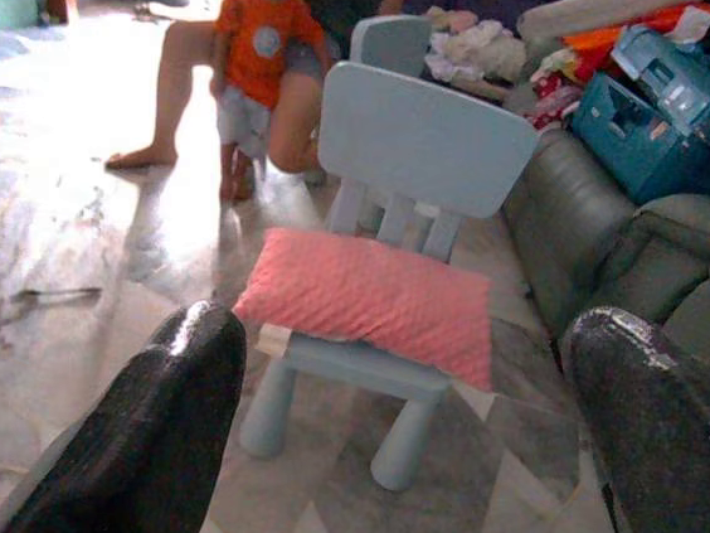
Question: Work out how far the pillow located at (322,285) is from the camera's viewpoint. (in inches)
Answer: 31 in

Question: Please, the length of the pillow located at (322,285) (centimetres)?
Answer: 39 cm

